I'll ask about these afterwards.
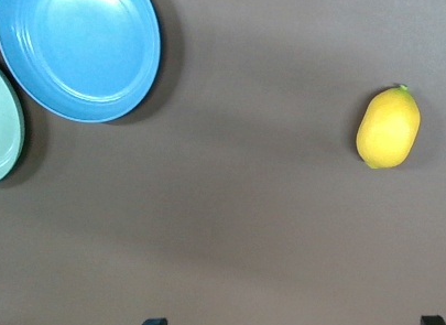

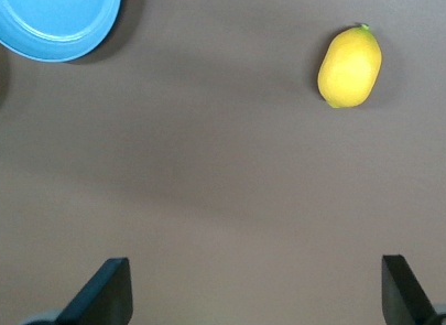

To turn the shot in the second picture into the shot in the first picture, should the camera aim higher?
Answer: Yes
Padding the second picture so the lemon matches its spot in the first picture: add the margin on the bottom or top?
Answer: Top
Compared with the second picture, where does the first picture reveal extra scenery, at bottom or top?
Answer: Top
